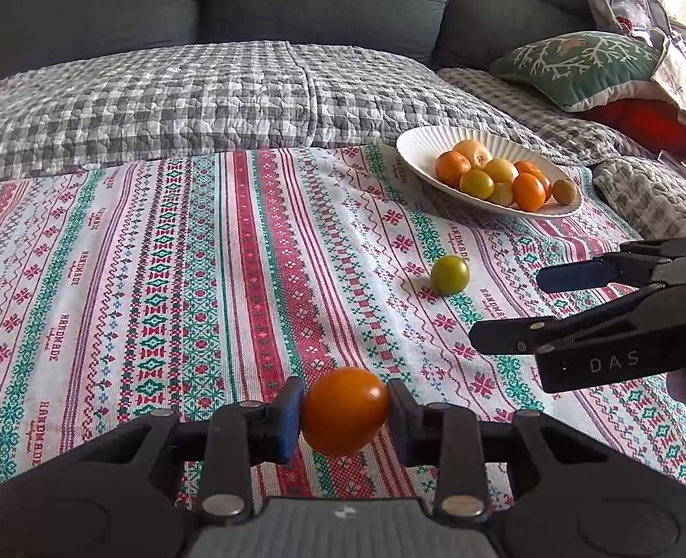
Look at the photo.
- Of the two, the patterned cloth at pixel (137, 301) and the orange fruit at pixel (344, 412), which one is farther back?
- the patterned cloth
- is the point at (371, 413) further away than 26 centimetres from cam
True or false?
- false
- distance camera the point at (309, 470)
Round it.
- 0.18 metres
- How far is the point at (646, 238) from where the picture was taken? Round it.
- 0.43 metres
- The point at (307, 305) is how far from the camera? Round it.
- 0.26 metres
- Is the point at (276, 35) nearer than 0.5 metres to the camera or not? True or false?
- false
